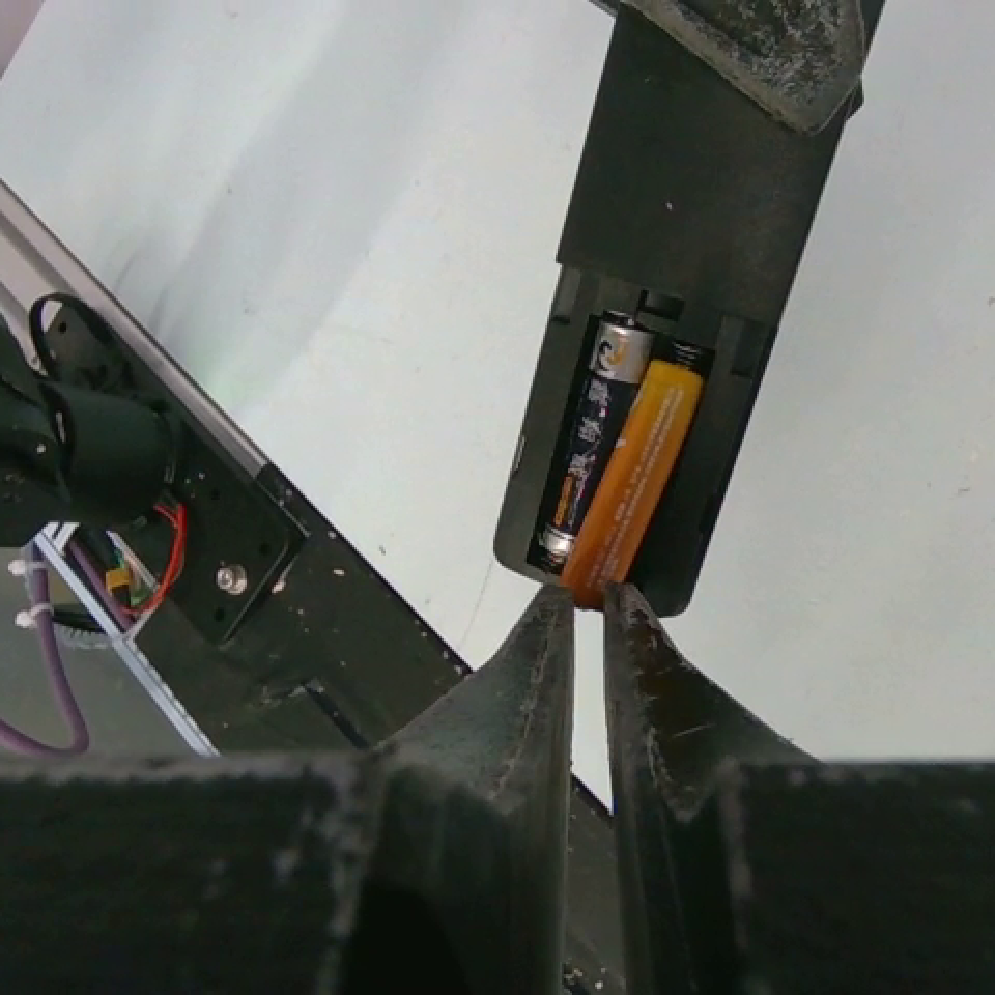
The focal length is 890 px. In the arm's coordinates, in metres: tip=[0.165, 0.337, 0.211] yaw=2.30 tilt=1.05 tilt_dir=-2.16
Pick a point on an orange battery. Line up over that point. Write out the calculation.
Orange battery: at (647, 446)
Going straight down, the gripper lands at: (801, 605)
Error right in the image ≈ 0.011 m (measured parallel to the ground, though from here the point appears left of the landing spot)
Error up in the image ≈ 0.026 m
Image right, in the arm's axes = (cos(yaw), sin(yaw)) = (cos(2.30), sin(2.30)) = (-0.666, 0.746)
Image up, in the arm's axes = (-sin(yaw), cos(yaw)) = (-0.746, -0.666)
Move = error right × image right + error up × image up = 0.011 × (-0.666, 0.746) + 0.026 × (-0.746, -0.666) = (-0.027, -0.009) m
New position = tip + move = (0.165, 0.337) + (-0.027, -0.009) = (0.138, 0.328) m
Distance to move = √((-0.027)² + (-0.009)²) = 0.028 m
Lined up already (within 0.02 m)? 0.028 ≥ 0.02, so no
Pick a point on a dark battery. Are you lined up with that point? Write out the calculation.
Dark battery: at (624, 340)
Going straight down, the gripper lands at: (801, 605)
Error right in the image ≈ 0.009 m (measured parallel to the ground, though from here the point appears left of the landing spot)
Error up in the image ≈ 0.043 m
Image right, in the arm's axes = (cos(yaw), sin(yaw)) = (cos(2.30), sin(2.30)) = (-0.666, 0.746)
Image up, in the arm's axes = (-sin(yaw), cos(yaw)) = (-0.746, -0.666)
Move = error right × image right + error up × image up = 0.009 × (-0.666, 0.746) + 0.043 × (-0.746, -0.666) = (-0.038, -0.022) m
New position = tip + move = (0.165, 0.337) + (-0.038, -0.022) = (0.127, 0.315) m
Distance to move = √((-0.038)² + (-0.022)²) = 0.044 m
Lined up (within 0.02 m)? 0.044 ≥ 0.02, so no
